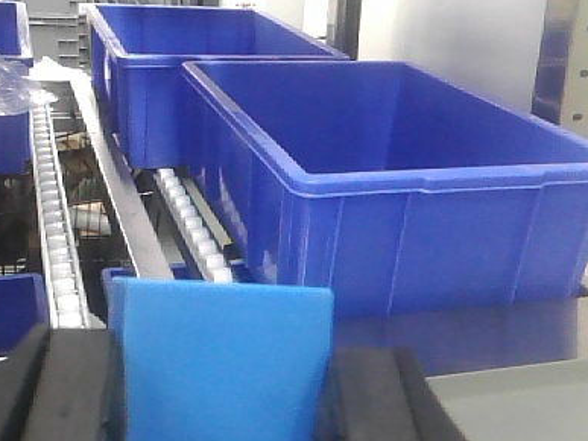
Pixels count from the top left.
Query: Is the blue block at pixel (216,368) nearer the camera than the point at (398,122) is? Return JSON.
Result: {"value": true}
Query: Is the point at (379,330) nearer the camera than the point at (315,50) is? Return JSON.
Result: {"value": true}
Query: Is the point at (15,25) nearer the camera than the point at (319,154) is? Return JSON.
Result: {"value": false}
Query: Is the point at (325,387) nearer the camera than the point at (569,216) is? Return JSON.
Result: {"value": true}
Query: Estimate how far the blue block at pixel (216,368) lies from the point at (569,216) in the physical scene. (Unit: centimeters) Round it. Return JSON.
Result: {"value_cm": 69}
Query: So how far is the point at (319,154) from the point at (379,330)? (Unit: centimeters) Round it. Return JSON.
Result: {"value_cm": 49}
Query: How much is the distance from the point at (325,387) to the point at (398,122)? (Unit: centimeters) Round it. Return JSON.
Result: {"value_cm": 103}
